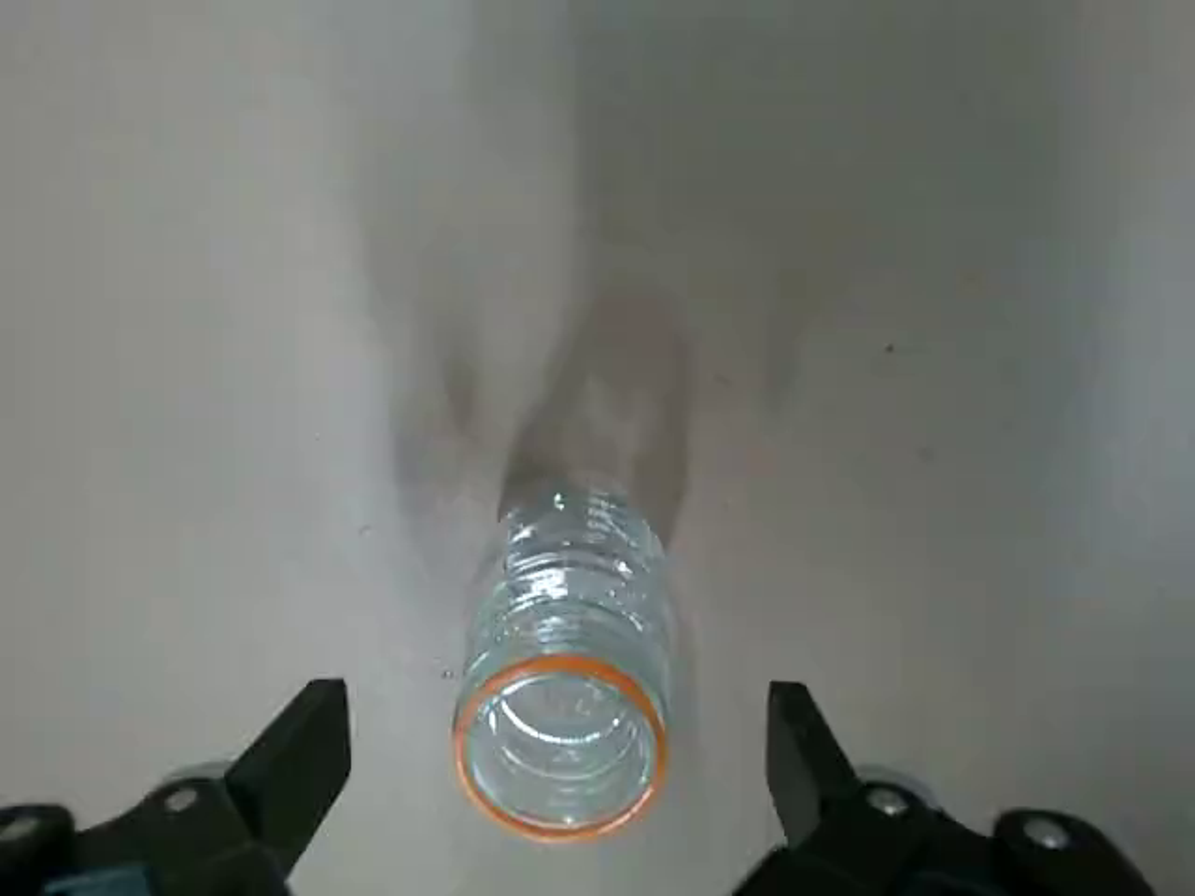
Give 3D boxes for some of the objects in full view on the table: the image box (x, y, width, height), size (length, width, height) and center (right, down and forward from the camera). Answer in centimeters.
clear glass jar: [454, 487, 218, 355], [4.8, 4.8, 9.0], [-0.5, 4.8, 18.9] cm

